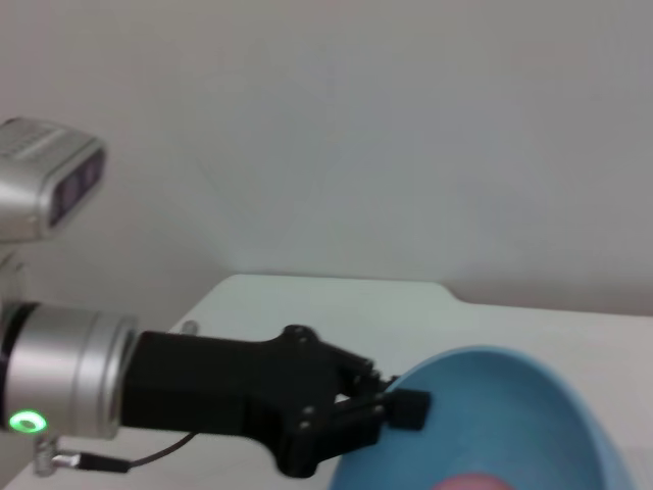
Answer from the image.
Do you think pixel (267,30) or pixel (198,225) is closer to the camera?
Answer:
pixel (267,30)
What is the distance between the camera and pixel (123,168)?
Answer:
74.8 centimetres
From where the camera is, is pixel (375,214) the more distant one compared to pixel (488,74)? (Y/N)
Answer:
Y
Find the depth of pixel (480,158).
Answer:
52.5 centimetres
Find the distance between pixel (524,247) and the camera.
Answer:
55.9 centimetres
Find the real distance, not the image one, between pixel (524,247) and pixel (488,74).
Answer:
16.5 centimetres
